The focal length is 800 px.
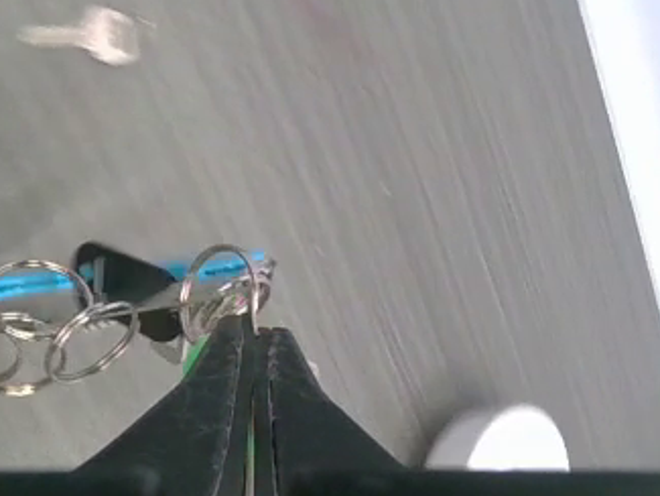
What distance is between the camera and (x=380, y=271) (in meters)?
0.47

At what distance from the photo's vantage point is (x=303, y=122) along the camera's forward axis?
43.1 cm

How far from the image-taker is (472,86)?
0.53 meters

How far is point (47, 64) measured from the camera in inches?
13.08

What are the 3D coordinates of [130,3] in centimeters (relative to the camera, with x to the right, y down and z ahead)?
(-9.2, -11.3, 36.0)

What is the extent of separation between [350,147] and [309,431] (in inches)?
14.68

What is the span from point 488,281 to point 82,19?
31.7cm

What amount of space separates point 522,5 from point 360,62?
0.17 m

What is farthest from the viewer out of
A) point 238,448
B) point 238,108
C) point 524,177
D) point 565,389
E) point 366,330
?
point 565,389

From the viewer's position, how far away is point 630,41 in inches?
25.40

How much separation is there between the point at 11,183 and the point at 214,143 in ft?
0.35

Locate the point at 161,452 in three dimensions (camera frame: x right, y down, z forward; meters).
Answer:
(-0.018, 0.022, 0.084)

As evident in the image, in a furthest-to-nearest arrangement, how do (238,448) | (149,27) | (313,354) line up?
(313,354) → (149,27) → (238,448)

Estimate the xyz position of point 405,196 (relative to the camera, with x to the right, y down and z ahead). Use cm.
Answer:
(4.4, -3.1, 48.6)

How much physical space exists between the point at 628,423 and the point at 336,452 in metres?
0.65

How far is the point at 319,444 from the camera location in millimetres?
87

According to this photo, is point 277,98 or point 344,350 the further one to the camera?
point 344,350

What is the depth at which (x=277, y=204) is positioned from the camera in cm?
41.9

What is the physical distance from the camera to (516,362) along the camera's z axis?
565mm

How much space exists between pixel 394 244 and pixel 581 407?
0.797ft

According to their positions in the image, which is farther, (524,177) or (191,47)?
(524,177)

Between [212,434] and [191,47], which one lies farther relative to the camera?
[191,47]

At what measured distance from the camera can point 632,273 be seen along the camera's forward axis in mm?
674
